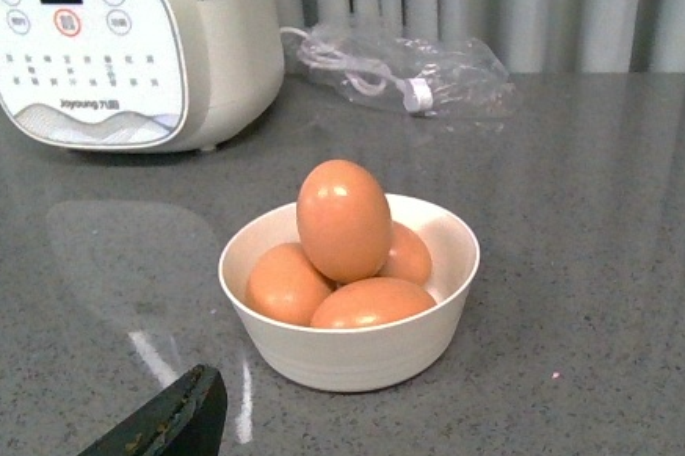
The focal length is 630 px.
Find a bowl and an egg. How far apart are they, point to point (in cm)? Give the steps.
Bowl: pixel (369, 359), depth ≈ 25.0 cm
Egg: pixel (344, 212), depth ≈ 26.2 cm
Difference across the image ≈ 6.1 cm
Depth difference = 26.2 − 25.0 = 1.2 cm
Total distance = √(difference across the image² + depth difference²) = √(6.1² + 1.2²) = 6.2 cm
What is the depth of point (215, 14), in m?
0.444
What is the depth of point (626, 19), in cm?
69.5
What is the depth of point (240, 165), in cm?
49.1
